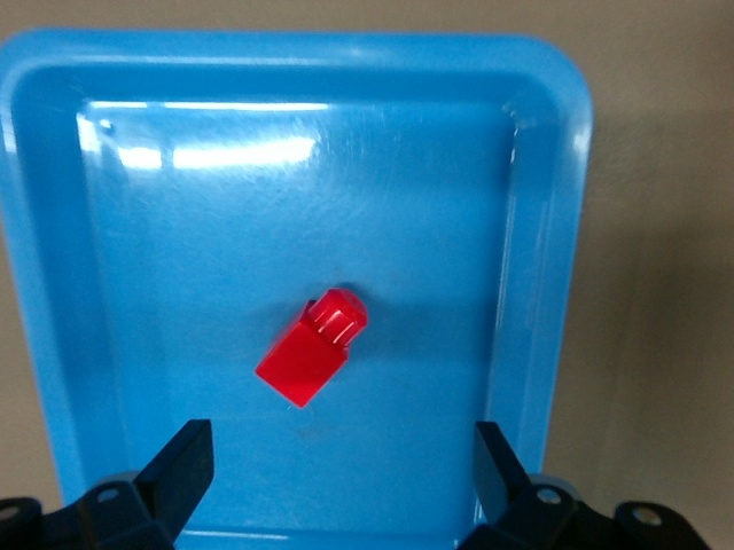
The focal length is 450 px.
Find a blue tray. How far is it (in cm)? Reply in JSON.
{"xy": [229, 206], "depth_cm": 22.1}
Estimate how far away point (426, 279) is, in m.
0.230
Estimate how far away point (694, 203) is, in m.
0.217
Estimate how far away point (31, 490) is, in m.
0.274
